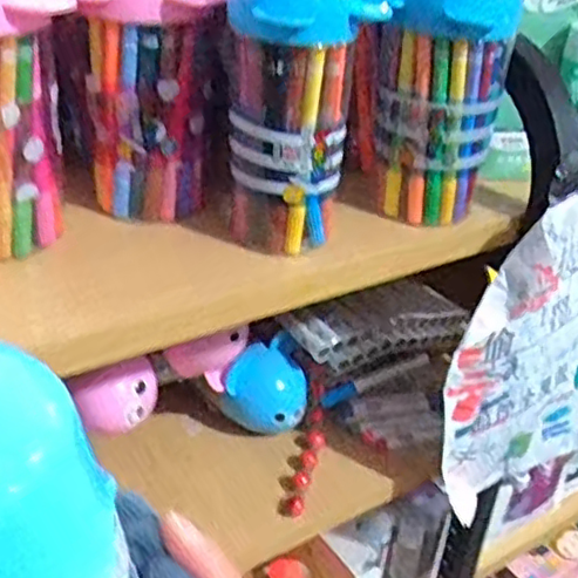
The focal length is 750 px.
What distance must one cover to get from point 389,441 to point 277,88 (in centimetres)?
37.1

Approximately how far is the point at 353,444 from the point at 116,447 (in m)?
0.211

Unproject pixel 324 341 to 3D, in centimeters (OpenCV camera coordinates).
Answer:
(3.2, 4.7, 67.3)

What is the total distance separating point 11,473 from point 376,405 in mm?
546

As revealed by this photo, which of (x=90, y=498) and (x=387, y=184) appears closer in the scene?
(x=90, y=498)

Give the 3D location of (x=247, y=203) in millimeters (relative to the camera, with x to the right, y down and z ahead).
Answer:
(-27, -56, 495)

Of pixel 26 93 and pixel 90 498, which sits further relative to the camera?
pixel 26 93

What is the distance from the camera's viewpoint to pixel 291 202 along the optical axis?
18.67 inches

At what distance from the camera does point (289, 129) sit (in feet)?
1.477

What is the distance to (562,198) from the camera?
53.7cm

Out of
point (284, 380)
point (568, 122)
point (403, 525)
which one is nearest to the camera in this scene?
point (568, 122)

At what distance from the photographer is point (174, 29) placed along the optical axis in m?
0.468

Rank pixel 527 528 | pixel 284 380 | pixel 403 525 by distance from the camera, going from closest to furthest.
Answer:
pixel 284 380 → pixel 403 525 → pixel 527 528

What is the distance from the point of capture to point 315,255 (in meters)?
0.498

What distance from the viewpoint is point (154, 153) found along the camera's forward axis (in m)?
0.499

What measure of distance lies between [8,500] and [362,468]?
0.509 metres

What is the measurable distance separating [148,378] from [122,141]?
0.194 meters

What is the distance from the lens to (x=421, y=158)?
20.31 inches

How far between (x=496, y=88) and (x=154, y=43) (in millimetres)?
228

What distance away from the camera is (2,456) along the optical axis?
19.1 cm

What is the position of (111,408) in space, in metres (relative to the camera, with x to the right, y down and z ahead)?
(-0.134, 0.091, 0.578)

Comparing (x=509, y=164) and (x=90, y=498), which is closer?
(x=90, y=498)

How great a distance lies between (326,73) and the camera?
1.470 ft
